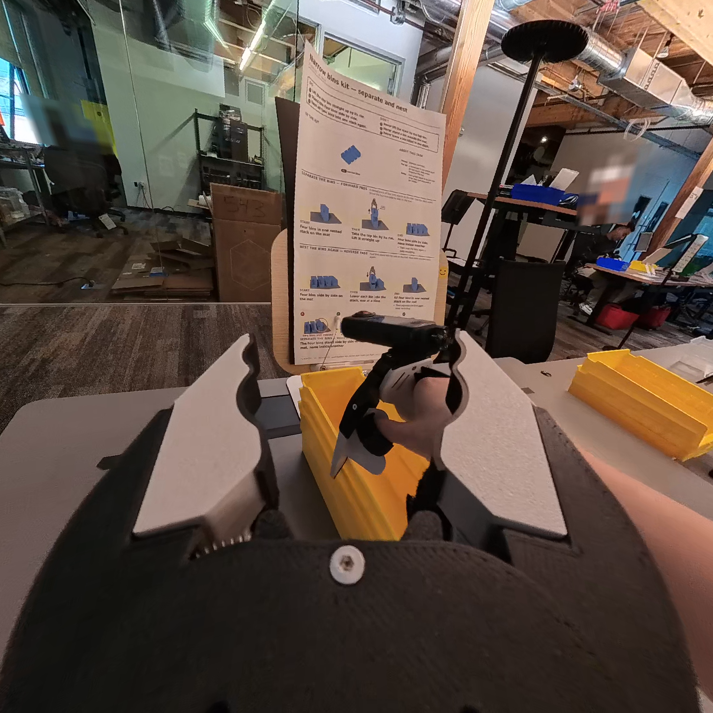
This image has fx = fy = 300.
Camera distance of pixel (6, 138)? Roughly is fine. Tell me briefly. Estimated at 3.3 m.
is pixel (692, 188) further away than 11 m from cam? No.
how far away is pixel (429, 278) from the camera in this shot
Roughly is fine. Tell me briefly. 0.6 m from the camera.
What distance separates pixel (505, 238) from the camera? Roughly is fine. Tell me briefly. Estimated at 3.0 m.
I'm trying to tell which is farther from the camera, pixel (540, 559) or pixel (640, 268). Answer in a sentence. Pixel (640, 268) is the farther one.
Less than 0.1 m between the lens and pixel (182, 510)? Yes.
